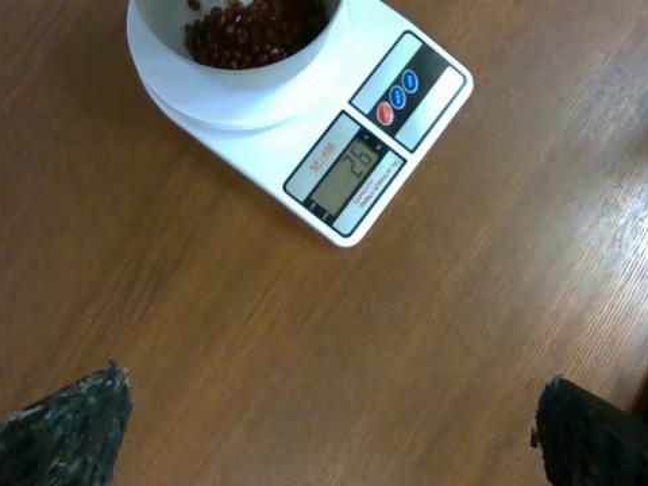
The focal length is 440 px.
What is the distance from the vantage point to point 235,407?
0.294m

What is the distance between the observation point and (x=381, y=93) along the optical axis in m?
0.297

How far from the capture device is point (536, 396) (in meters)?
0.290

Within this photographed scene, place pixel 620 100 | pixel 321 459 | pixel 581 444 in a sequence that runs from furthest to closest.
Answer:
pixel 620 100
pixel 321 459
pixel 581 444

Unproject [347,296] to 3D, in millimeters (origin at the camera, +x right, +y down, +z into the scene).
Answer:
(16, 37, 301)

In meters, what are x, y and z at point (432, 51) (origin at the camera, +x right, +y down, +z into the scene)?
(0.075, -0.132, 0.300)

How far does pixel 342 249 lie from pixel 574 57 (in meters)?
0.226

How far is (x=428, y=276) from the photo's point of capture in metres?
0.301

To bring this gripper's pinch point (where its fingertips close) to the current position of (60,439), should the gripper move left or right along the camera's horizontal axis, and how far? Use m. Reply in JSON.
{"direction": "left", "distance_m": 0.047}

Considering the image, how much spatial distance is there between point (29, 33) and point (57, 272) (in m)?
0.180

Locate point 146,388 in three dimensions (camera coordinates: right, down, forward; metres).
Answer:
(-0.119, 0.097, 0.297)

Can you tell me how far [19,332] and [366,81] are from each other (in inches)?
11.47

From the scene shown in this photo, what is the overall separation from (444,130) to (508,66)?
0.228ft

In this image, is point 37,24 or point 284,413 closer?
point 284,413

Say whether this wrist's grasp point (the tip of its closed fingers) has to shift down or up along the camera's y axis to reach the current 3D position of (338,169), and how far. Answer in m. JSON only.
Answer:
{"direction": "up", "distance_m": 0.083}

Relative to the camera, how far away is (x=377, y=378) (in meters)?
0.294

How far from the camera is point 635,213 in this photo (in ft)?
0.995

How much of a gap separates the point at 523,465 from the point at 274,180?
0.826 feet

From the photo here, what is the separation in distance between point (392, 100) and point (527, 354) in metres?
0.197

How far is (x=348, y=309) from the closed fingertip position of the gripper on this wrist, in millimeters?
206

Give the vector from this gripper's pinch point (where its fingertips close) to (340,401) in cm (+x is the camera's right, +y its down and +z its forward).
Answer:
(0.8, 7.2, 19.8)

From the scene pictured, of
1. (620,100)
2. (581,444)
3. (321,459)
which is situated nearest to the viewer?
(581,444)

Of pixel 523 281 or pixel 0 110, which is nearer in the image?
pixel 523 281

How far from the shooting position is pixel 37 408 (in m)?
0.075

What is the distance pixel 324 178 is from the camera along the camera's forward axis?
0.956 feet

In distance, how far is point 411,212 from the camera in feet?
1.007
